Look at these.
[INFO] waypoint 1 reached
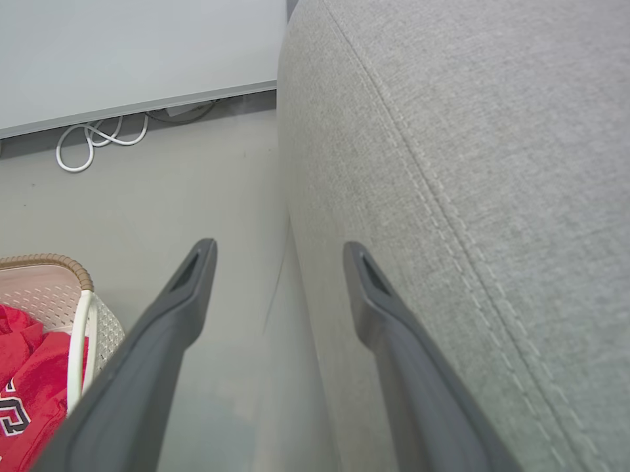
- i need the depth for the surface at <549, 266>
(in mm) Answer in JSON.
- {"result_mm": 109}
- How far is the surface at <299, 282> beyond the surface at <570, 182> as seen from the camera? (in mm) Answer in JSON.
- {"result_mm": 363}
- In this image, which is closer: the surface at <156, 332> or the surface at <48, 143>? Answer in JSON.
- {"result": "surface at <156, 332>"}
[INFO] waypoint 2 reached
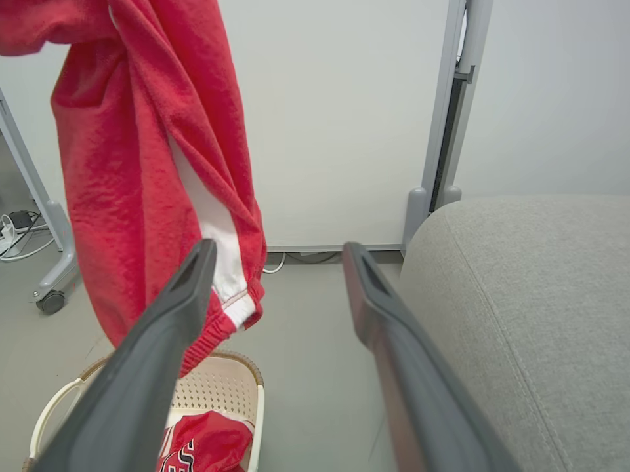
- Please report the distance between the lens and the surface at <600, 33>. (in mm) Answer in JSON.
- {"result_mm": 600}
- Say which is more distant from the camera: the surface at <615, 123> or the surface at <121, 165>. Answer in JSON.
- {"result": "surface at <615, 123>"}
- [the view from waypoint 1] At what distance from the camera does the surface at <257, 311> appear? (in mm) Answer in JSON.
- {"result_mm": 454}
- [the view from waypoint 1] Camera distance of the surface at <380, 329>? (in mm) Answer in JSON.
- {"result_mm": 76}
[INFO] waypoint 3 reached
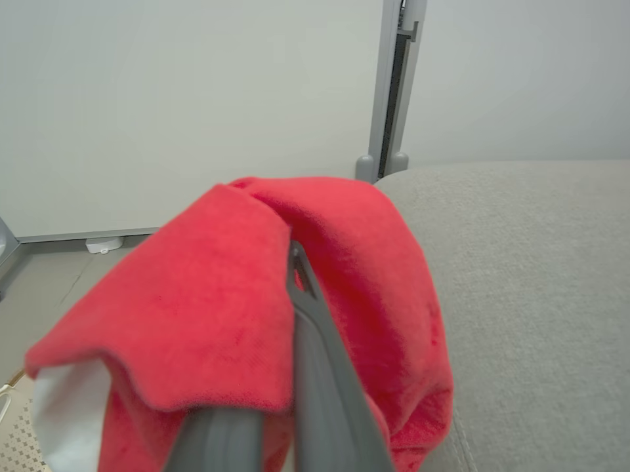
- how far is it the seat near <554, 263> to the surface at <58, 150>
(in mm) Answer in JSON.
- {"result_mm": 879}
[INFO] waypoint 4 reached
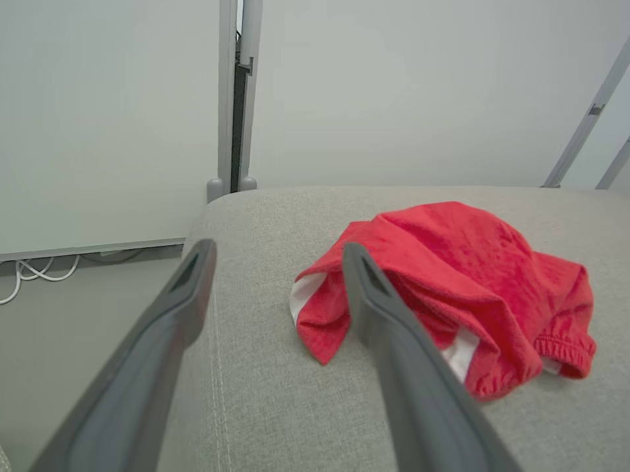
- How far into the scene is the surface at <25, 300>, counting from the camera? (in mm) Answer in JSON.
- {"result_mm": 628}
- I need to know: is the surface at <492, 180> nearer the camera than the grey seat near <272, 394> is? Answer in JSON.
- {"result": false}
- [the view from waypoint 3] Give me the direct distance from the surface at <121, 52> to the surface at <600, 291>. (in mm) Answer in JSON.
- {"result_mm": 754}
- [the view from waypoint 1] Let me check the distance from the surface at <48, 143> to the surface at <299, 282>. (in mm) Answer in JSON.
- {"result_mm": 651}
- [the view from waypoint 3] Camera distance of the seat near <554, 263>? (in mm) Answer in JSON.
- {"result_mm": 301}
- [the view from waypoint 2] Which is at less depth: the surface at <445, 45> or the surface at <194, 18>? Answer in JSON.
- {"result": "surface at <194, 18>"}
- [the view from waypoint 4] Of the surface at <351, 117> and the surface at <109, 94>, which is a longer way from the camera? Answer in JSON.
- {"result": "surface at <351, 117>"}
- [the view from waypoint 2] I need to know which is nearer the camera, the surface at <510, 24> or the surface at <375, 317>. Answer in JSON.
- {"result": "surface at <375, 317>"}
